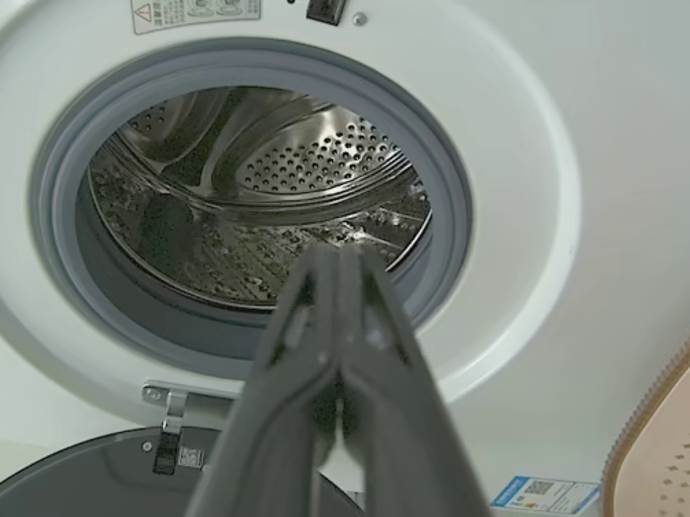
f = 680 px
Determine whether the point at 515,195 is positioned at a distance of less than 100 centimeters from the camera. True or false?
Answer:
True
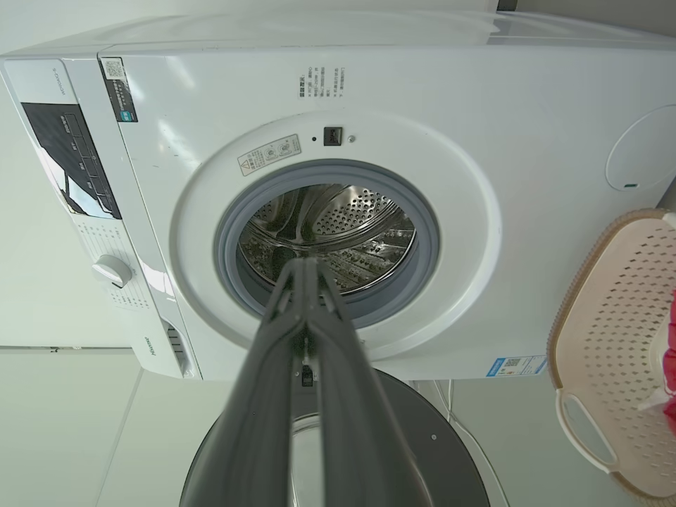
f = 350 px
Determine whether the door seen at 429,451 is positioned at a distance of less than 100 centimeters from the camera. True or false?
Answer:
True
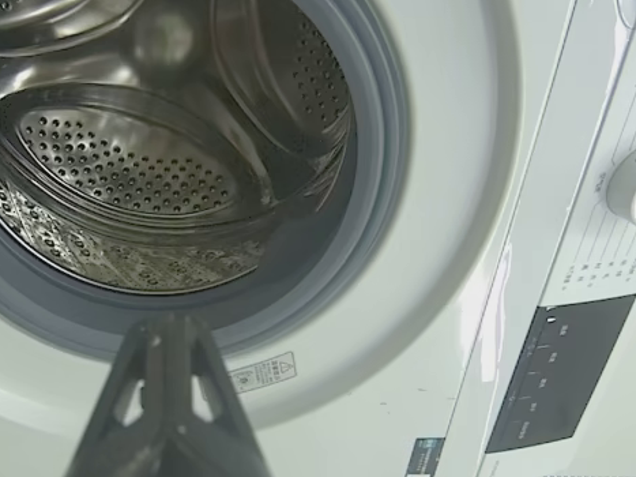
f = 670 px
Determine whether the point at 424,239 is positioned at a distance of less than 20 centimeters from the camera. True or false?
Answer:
False
